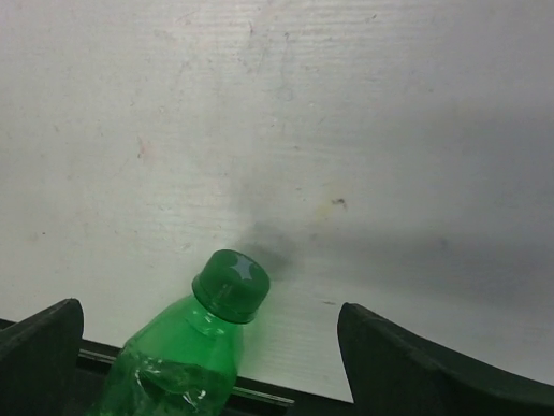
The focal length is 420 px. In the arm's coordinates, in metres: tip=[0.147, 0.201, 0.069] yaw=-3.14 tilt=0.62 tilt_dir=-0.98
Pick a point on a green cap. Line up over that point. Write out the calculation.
Green cap: at (232, 285)
Spot straight below the gripper: (242, 273)
Gap right in the picture ≈ -0.003 m
Gap up in the picture ≈ -0.004 m
Picture right, in the arm's axes = (cos(yaw), sin(yaw)) = (cos(-3.14), sin(-3.14)) = (-1.000, -0.002)
Picture up, in the arm's axes = (-sin(yaw), cos(yaw)) = (0.002, -1.000)
Move = gap right * picture right + gap up * picture up = -0.003 * (-1.000, -0.002) + (-0.004) * (0.002, -1.000) = (0.003, 0.004) m
Target = tip + move = (0.147, 0.201) + (0.003, 0.004) = (0.150, 0.205) m
Length of the move = sqrt(0.003^2 + 0.004^2) = 0.005 m
Lined up already (within 0.02 m)? 0.005 < 0.02, so yes
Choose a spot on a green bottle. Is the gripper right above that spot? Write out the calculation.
Green bottle: at (170, 382)
Spot straight below the gripper: (242, 273)
Gap right in the picture ≈ -0.027 m
Gap up in the picture ≈ -0.051 m
Picture right, in the arm's axes = (cos(yaw), sin(yaw)) = (cos(-3.14), sin(-3.14)) = (-1.000, -0.002)
Picture up, in the arm's axes = (-sin(yaw), cos(yaw)) = (0.002, -1.000)
Move = gap right * picture right + gap up * picture up = -0.027 * (-1.000, -0.002) + (-0.051) * (0.002, -1.000) = (0.027, 0.051) m
Target = tip + move = (0.147, 0.201) + (0.027, 0.051) = (0.174, 0.252) m
Length of the move = sqrt(0.027^2 + 0.051^2) = 0.058 m
Lined up (within 0.02 m)? 0.058 >= 0.02, so no
